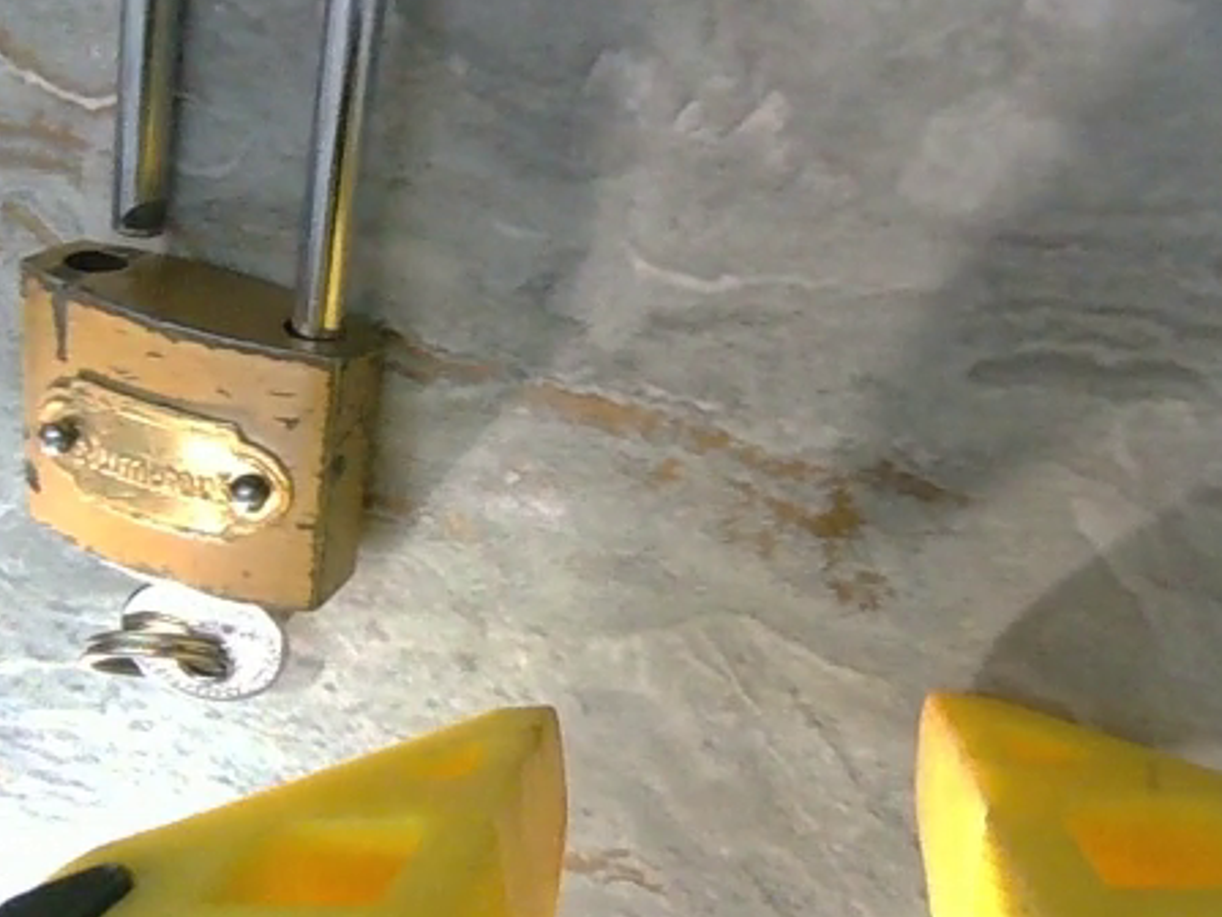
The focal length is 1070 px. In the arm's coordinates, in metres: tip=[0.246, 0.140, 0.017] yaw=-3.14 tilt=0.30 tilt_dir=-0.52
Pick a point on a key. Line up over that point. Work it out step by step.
Key: pixel (186, 650)
Going straight down, the gripper lands at: (759, 714)
Gap right in the image ≈ -0.060 m
Gap up in the image ≈ -0.001 m
Image right, in the arm's axes = (cos(yaw), sin(yaw)) = (cos(-3.14), sin(-3.14)) = (-1.000, -0.002)
Image up, in the arm's axes = (-sin(yaw), cos(yaw)) = (0.002, -1.000)
Move = gap right · image right + gap up · image up = -0.060 · (-1.000, -0.002) + (-0.001) · (0.002, -1.000) = (0.060, 0.001) m
Goal = tip + move = (0.246, 0.140) + (0.060, 0.001) = (0.306, 0.141) m
Length of the move = √(0.060² + 0.001²) = 0.060 m
Lined up already (within 0.02 m)? 0.060 ≥ 0.02, so no
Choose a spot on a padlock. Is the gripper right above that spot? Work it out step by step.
Padlock: pixel (197, 446)
Going straight down, the gripper lands at: (759, 714)
Gap right in the image ≈ -0.044 m
Gap up in the image ≈ 0.028 m
Image right, in the arm's axes = (cos(yaw), sin(yaw)) = (cos(-3.14), sin(-3.14)) = (-1.000, -0.002)
Image up, in the arm's axes = (-sin(yaw), cos(yaw)) = (0.002, -1.000)
Move = gap right · image right + gap up · image up = -0.044 · (-1.000, -0.002) + 0.028 · (0.002, -1.000) = (0.044, -0.028) m
Goal = tip + move = (0.246, 0.140) + (0.044, -0.028) = (0.290, 0.112) m
Length of the move = √(0.044² + (-0.028)²) = 0.052 m
Lined up (within 0.02 m)? 0.052 ≥ 0.02, so no
